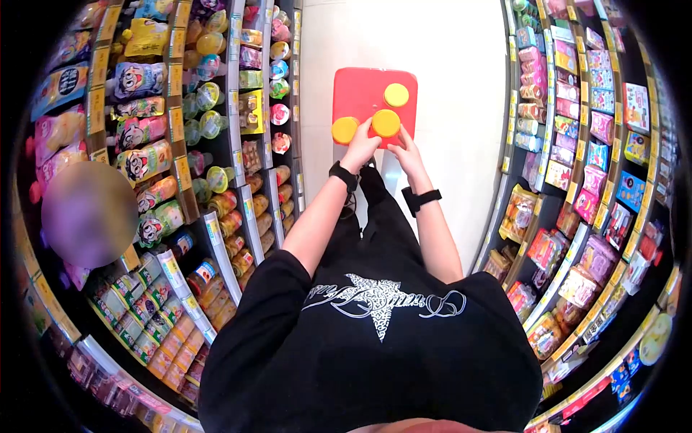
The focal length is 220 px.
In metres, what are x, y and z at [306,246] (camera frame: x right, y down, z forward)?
(-0.071, 0.046, 0.344)

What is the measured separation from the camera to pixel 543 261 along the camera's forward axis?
793mm

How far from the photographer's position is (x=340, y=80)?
64.6 cm

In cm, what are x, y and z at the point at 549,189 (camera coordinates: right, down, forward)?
(101.1, -14.3, 77.8)

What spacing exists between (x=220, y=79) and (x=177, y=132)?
29.1 cm

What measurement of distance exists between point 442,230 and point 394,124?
267mm

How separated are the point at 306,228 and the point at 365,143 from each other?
200 mm

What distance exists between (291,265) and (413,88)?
65.1cm

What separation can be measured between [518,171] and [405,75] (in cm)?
92.7

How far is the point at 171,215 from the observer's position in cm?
40.4

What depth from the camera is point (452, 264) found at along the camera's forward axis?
14.38 inches

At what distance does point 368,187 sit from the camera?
3.884 feet

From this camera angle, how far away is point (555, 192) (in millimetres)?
766

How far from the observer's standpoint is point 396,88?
0.510 meters

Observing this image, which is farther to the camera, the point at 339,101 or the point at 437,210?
the point at 339,101

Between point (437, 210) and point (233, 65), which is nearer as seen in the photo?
point (437, 210)

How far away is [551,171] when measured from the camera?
28.19 inches

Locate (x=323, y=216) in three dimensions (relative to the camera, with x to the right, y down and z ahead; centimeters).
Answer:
(-4.7, -0.2, 36.3)

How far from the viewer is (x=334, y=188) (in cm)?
37.9

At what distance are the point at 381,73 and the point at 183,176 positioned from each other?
673 mm
